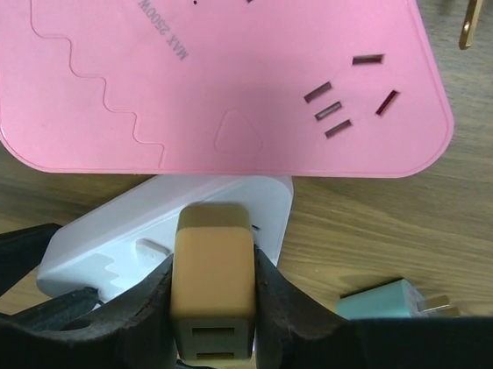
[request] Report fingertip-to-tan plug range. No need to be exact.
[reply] approx. 4 centimetres
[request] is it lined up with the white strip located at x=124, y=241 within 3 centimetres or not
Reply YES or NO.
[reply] NO
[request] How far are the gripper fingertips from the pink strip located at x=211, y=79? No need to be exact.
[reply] approx. 8 centimetres
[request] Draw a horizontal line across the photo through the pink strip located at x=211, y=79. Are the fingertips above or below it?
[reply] below
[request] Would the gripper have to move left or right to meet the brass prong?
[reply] right
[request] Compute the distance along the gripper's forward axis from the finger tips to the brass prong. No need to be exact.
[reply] approx. 3 centimetres
